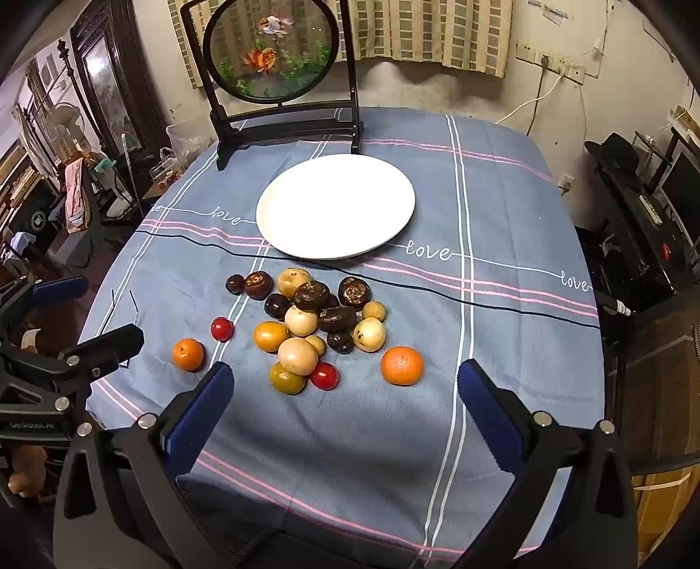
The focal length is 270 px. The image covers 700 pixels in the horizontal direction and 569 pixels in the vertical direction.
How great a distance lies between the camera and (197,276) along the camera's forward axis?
15.60 inches

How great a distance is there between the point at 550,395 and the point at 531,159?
52.5cm

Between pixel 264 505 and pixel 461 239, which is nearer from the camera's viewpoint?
pixel 264 505

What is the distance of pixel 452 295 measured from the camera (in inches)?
13.10

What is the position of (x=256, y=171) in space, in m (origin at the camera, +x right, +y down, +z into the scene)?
(-0.202, -0.254, 0.534)

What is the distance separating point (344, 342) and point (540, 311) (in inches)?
10.49

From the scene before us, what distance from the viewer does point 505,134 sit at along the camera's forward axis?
0.52 m

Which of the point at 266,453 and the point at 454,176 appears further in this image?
the point at 454,176

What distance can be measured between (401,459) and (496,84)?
1.27 meters

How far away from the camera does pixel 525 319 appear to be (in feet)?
0.97

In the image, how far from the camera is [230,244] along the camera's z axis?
428mm

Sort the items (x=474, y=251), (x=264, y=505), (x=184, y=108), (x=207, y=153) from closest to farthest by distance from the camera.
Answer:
(x=264, y=505), (x=474, y=251), (x=207, y=153), (x=184, y=108)

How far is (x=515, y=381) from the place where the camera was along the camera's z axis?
258 mm

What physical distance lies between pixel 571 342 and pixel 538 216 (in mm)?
234

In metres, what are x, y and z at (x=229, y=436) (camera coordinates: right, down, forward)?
(-0.139, 0.178, 0.260)

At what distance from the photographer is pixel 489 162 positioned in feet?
1.51

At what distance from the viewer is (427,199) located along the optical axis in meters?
0.43
